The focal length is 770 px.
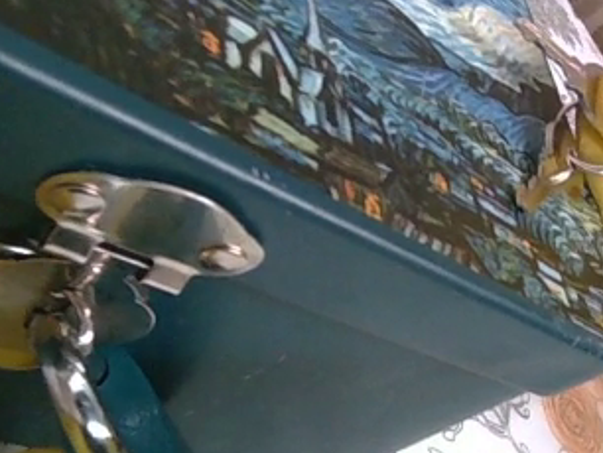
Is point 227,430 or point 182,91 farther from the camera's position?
point 227,430

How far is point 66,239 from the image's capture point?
2.96 inches

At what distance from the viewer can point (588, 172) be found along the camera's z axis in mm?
129

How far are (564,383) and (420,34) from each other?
2.23 inches

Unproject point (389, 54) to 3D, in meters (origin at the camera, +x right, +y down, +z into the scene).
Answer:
(0.012, -0.023, 0.102)

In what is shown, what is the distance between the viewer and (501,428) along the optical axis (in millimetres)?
217

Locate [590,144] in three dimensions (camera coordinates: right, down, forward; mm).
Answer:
(51, -14, 129)

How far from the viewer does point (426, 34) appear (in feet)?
0.380

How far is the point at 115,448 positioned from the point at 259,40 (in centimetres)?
4.6

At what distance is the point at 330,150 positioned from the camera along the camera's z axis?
3.19 inches

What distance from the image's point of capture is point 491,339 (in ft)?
0.321

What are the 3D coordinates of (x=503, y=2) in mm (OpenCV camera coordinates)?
(42, -46, 153)

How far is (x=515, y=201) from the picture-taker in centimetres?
10.8

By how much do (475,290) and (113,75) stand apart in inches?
1.89

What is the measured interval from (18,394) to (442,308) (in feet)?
0.198

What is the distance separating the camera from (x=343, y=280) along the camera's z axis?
84mm

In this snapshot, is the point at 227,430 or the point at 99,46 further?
the point at 227,430

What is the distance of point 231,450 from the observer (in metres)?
0.133

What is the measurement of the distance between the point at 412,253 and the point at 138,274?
0.094 feet

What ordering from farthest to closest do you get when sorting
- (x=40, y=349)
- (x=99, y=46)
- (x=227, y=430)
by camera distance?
(x=227, y=430) → (x=40, y=349) → (x=99, y=46)

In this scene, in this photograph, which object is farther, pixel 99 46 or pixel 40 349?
pixel 40 349

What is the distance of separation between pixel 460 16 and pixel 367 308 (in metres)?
0.064

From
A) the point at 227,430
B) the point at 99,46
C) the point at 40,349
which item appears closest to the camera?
the point at 99,46
